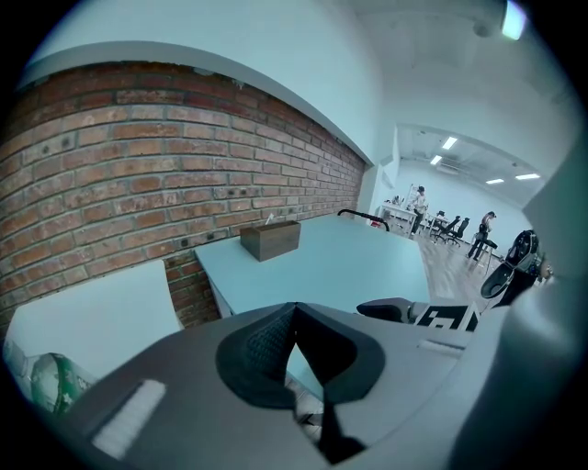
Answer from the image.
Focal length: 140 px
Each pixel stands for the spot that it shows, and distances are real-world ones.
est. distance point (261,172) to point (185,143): 344 mm
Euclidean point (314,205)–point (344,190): 566 mm
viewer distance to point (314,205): 1054 mm
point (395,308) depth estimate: 177 mm
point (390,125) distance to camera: 1343 mm
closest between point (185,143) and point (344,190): point (185,143)
